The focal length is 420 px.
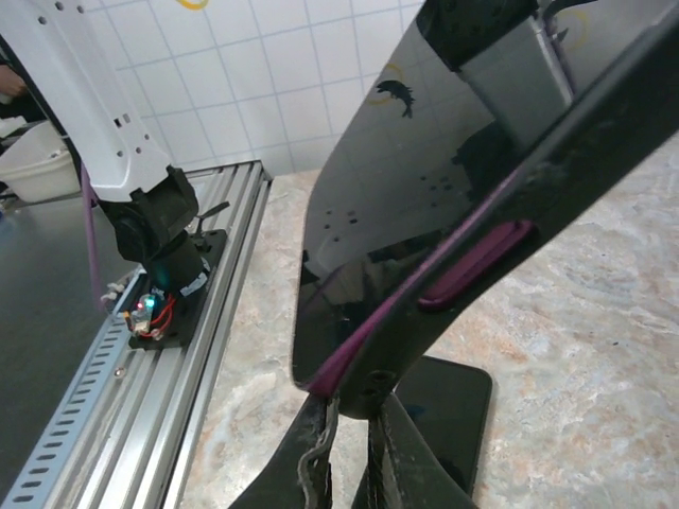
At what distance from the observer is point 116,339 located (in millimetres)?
465

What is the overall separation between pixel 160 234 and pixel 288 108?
0.368m

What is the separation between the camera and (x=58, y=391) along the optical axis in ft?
1.385

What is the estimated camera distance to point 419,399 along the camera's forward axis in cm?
33.8

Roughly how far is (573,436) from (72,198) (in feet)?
2.826

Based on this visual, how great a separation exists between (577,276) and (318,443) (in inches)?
16.85

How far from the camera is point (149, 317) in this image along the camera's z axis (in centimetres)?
45.1

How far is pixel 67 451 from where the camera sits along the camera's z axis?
0.365 meters

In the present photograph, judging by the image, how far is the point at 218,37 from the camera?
2.043 ft

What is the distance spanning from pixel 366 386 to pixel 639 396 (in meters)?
0.338

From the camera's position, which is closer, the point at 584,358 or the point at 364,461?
the point at 364,461

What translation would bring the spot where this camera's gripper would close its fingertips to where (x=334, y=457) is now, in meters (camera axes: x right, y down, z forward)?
(-0.009, 0.123, 0.226)

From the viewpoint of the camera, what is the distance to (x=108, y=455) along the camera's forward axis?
35.7 cm

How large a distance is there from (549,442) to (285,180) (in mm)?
522

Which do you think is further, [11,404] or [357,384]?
[11,404]

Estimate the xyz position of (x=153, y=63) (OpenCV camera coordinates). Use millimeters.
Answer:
(-299, -301, 645)

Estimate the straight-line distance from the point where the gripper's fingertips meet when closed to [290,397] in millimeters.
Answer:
294

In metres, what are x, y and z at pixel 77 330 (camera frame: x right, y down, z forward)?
(-0.316, 0.090, 0.489)

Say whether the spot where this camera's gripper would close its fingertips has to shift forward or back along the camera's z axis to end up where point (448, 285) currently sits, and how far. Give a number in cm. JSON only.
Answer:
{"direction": "back", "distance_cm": 3.3}

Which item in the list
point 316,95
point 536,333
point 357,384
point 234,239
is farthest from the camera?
point 316,95

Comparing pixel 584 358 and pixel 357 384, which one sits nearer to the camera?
pixel 357 384

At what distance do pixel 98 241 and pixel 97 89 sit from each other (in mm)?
371

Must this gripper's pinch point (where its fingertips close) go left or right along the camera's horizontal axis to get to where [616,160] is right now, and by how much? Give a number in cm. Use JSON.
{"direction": "right", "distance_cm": 2.9}

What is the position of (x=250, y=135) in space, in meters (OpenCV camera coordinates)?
(-0.162, -0.209, 0.723)

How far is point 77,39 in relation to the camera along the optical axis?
329 millimetres

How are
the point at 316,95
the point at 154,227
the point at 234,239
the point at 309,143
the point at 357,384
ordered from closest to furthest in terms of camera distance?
the point at 357,384
the point at 154,227
the point at 234,239
the point at 316,95
the point at 309,143

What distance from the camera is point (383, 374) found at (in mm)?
76
